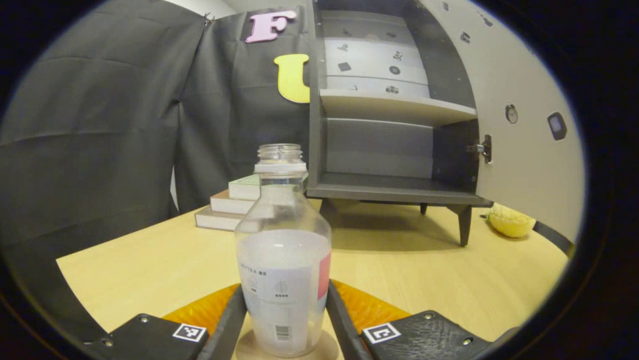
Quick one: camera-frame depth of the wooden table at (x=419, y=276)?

27.6 centimeters

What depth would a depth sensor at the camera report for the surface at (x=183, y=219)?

45.7 centimeters

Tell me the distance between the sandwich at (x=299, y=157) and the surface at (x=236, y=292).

No sandwich in view, so I can't say.

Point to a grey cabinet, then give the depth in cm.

(x=388, y=145), 59.2 centimeters

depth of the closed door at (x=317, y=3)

I don't see a closed door.

